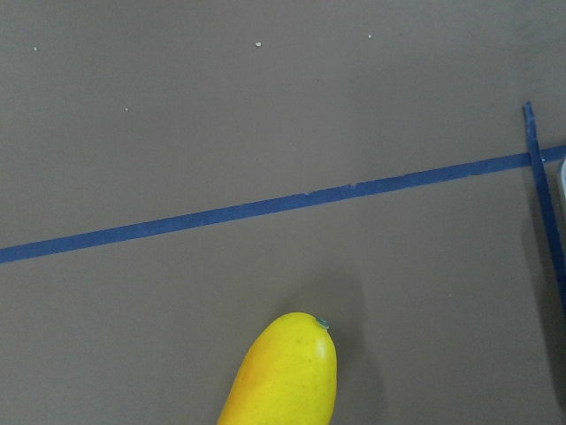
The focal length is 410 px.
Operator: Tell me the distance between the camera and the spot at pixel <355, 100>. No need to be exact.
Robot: 29 centimeters.
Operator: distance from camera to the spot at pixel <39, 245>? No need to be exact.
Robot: 28 centimeters.
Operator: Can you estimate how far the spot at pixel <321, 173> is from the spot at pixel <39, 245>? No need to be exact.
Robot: 20 centimeters.
